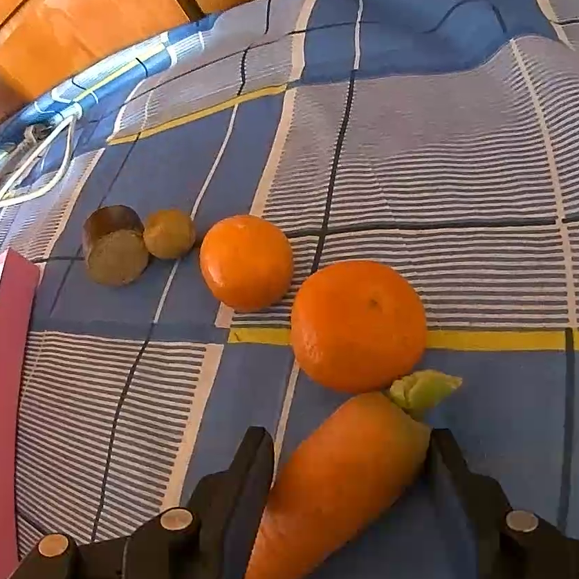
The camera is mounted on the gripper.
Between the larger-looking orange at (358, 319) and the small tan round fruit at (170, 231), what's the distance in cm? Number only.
11.5
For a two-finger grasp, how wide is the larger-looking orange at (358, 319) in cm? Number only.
3.9
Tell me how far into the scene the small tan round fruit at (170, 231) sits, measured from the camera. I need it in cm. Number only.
18.1
